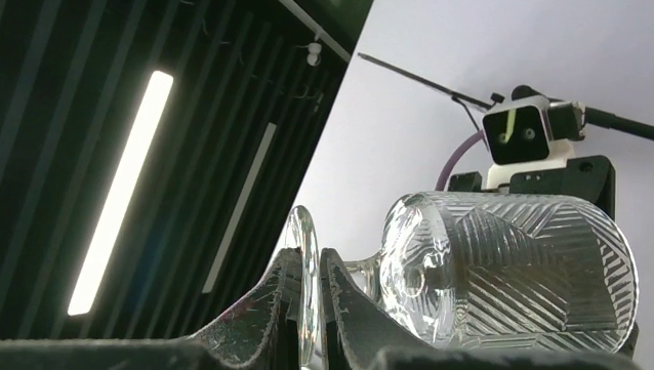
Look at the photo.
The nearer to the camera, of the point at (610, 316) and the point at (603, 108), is the point at (610, 316).
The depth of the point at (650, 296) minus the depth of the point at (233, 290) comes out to -226.6 centimeters.
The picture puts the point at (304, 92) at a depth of 279.2 centimeters.
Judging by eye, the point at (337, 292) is 10.1 centimeters from the camera.
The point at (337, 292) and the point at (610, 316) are 10.2 centimeters apart.
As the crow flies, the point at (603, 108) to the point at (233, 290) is 261.0 centimeters.
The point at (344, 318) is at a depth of 8.6 centimeters.
